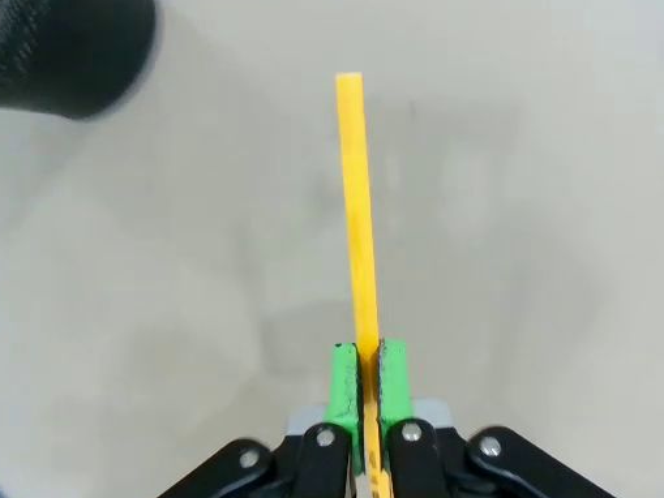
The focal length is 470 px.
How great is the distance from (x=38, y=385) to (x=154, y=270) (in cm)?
12.0

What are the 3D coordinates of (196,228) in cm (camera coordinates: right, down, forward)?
(-6.4, -1.0, 21.5)

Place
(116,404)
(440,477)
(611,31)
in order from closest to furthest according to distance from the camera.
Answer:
(440,477) < (611,31) < (116,404)

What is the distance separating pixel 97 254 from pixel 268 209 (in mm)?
96

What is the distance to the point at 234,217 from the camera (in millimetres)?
212

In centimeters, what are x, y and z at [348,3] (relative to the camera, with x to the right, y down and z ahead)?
(0.6, -10.9, 18.9)

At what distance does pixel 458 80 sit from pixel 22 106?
183 millimetres

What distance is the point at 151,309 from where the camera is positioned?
0.735ft

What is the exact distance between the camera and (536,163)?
0.19 meters

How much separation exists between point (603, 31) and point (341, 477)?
0.21 meters

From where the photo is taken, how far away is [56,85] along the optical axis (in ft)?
0.51

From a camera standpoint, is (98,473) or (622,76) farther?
(98,473)

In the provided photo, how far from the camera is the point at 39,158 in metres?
0.22

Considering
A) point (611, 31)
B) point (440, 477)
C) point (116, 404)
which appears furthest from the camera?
point (116, 404)

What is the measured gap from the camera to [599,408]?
0.674 feet

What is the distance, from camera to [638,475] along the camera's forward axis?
20.8 cm

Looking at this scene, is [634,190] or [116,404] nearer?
[634,190]

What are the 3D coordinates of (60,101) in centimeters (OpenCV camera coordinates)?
(-11.6, -6.3, 17.1)

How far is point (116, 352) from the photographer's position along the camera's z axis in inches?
9.09

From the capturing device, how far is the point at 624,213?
0.19 meters

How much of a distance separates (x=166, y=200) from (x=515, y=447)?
18.4 cm

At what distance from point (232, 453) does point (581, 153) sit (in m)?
0.18

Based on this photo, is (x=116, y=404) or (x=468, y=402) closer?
(x=468, y=402)
